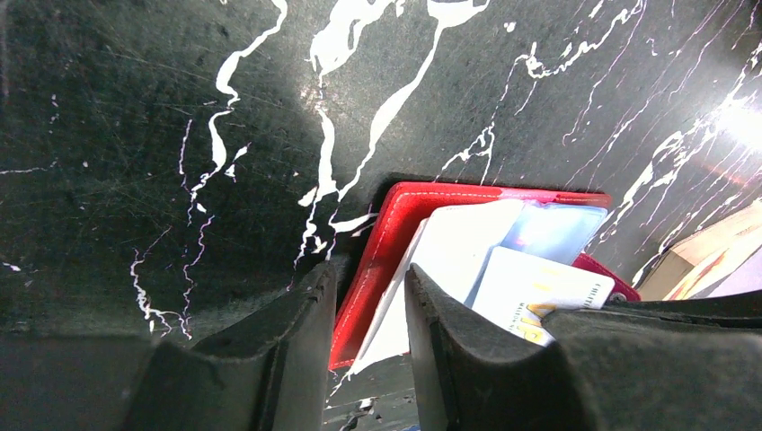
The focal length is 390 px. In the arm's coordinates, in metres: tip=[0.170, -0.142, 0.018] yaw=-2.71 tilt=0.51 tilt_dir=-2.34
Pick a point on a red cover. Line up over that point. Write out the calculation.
Red cover: at (413, 197)
Spot straight below the gripper: (366, 263)
Error right in the image ≈ 0.020 m
Error up in the image ≈ 0.025 m
Image right, in the arm's axes = (cos(yaw), sin(yaw)) = (cos(-2.71), sin(-2.71)) = (-0.908, -0.418)
Image up, in the arm's axes = (-sin(yaw), cos(yaw)) = (0.418, -0.908)
Move = error right * image right + error up * image up = 0.020 * (-0.908, -0.418) + 0.025 * (0.418, -0.908) = (-0.008, -0.031) m
Target = tip + move = (0.170, -0.142) + (-0.008, -0.031) = (0.162, -0.173) m
Length of the move = sqrt((-0.008)^2 + (-0.031)^2) = 0.032 m
Lined up already (within 0.02 m)? 0.032 >= 0.02, so no
